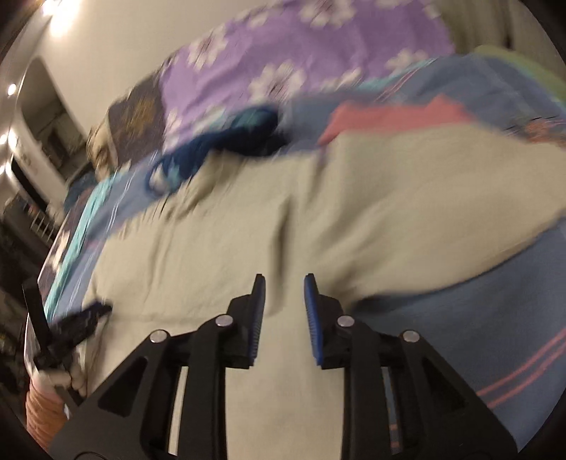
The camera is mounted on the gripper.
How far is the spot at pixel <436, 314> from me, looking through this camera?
10.6 centimeters.
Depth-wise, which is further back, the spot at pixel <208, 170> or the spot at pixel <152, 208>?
The spot at pixel <152, 208>.
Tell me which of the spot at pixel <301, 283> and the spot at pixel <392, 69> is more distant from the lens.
The spot at pixel <392, 69>.
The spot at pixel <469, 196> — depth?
13.3 centimeters.
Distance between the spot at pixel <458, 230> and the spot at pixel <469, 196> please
3.8 centimeters.
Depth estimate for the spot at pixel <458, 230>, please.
12.5 centimeters.
